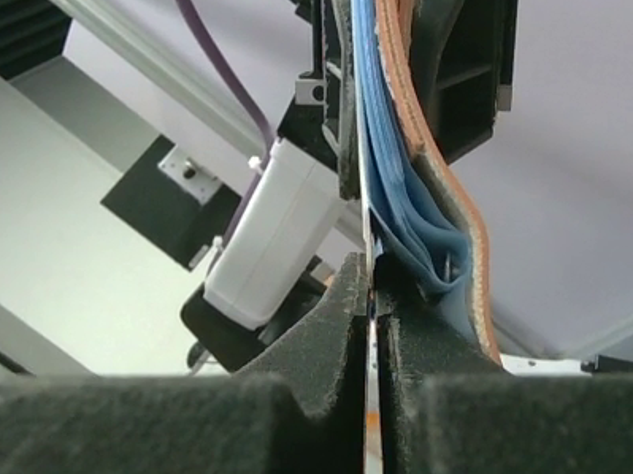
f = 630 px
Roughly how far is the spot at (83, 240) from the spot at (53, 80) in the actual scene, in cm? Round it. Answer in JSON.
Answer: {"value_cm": 108}
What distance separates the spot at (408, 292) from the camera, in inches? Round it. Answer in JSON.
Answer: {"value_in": 4}
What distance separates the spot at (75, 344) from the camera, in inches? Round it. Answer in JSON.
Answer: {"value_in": 109}
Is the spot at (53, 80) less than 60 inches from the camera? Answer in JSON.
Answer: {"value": false}
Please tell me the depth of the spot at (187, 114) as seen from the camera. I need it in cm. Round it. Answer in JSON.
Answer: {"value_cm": 108}
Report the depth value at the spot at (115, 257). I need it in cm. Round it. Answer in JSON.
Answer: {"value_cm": 306}
